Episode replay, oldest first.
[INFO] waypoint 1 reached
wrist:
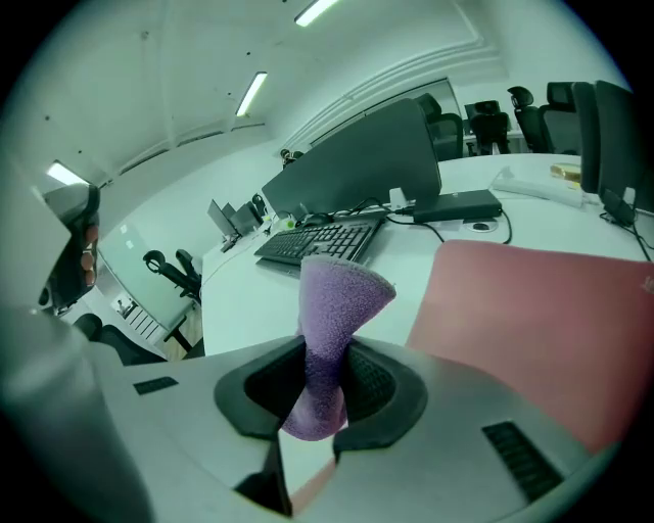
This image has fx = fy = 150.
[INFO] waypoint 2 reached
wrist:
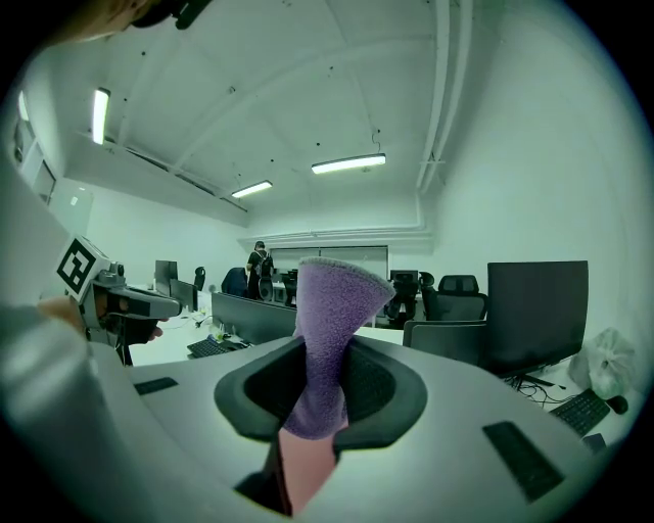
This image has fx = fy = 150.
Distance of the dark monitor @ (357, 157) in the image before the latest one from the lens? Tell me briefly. Approximately 37.2 centimeters.
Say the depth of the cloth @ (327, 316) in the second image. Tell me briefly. Somewhere near 8.6 centimeters.
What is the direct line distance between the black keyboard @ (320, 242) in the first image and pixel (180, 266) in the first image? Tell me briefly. About 388.9 centimeters apart.
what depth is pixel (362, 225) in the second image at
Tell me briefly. Maybe 337.0 centimeters.
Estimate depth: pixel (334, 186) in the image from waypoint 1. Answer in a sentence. Pixel (334, 186) in the image from waypoint 1 sits about 48.5 centimeters away.
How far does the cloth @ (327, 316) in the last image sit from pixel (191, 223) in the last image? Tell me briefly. roughly 463.6 centimeters
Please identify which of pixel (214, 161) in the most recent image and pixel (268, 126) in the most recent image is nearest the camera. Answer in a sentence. Pixel (268, 126) in the most recent image is nearer.
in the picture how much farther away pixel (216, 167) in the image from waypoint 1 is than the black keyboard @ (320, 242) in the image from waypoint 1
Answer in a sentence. Pixel (216, 167) in the image from waypoint 1 is farther by 260.3 centimeters.
